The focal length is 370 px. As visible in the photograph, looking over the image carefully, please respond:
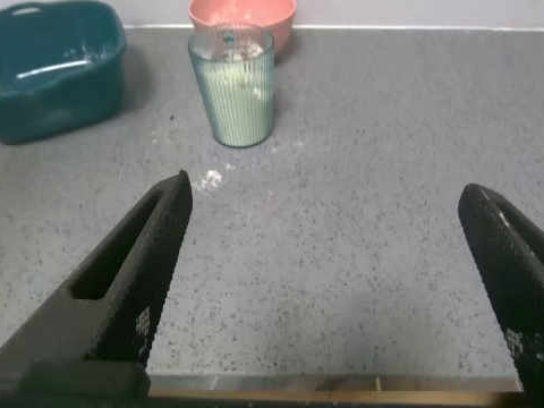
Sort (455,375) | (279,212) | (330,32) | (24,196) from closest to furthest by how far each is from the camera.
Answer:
1. (455,375)
2. (279,212)
3. (24,196)
4. (330,32)

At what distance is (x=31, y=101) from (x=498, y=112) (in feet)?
1.844

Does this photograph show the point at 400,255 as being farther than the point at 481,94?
No

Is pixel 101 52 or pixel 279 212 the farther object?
pixel 101 52

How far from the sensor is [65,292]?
7.6 centimetres

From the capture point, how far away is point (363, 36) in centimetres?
61.6

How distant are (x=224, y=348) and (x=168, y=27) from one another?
1.869 ft

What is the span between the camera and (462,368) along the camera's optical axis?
10.88 inches

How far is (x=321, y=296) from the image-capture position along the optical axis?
0.324 metres

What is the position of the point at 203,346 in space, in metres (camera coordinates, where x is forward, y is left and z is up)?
(0.303, 0.055, -0.116)

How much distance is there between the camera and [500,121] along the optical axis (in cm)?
46.0

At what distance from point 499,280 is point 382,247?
26.6 centimetres

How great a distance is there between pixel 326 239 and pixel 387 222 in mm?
66

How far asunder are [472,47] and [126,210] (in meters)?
0.579

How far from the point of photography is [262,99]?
0.409m

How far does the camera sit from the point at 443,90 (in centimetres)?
51.1

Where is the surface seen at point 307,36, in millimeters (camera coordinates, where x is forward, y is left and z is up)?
(623, -62, 283)

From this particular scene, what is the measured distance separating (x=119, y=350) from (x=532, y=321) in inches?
3.45

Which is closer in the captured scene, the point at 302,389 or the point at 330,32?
the point at 302,389

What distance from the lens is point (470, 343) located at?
28.8 centimetres

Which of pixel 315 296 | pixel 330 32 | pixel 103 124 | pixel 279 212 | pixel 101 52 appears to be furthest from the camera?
pixel 330 32

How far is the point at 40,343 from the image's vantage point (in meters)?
0.066

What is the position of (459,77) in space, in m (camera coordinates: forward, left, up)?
(0.528, -0.278, 0.187)
